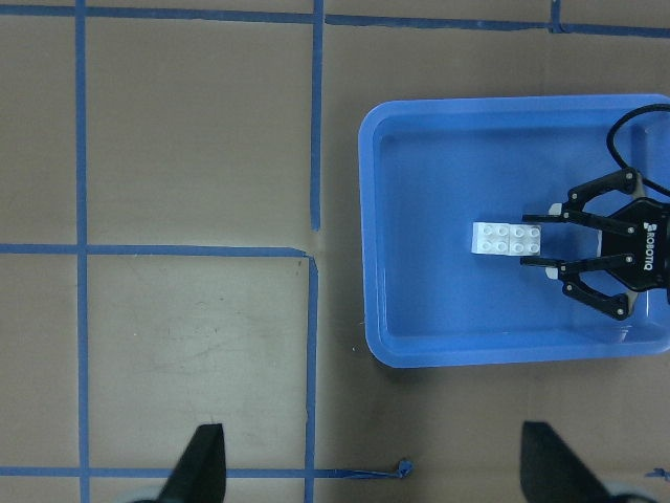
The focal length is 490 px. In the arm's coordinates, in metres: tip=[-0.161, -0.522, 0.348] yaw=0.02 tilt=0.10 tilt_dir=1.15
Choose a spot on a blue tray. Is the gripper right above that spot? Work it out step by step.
Blue tray: at (447, 165)
Spot straight below the gripper: (337, 300)
Offset right in the picture ≈ 0.117 m
Offset up in the picture ≈ 0.142 m
Picture right, in the arm's axes = (cos(yaw), sin(yaw)) = (cos(0.02), sin(0.02)) = (1.000, 0.020)
Picture up, in the arm's axes = (-sin(yaw), cos(yaw)) = (-0.020, 1.000)
Move = offset right * picture right + offset up * picture up = 0.117 * (1.000, 0.020) + 0.142 * (-0.020, 1.000) = (0.114, 0.144) m
Goal = tip + move = (-0.161, -0.522) + (0.114, 0.144) = (-0.047, -0.378) m
Length of the move = sqrt(0.114^2 + 0.144^2) = 0.184 m
Lined up (within 0.02 m)? 0.184 >= 0.02, so no
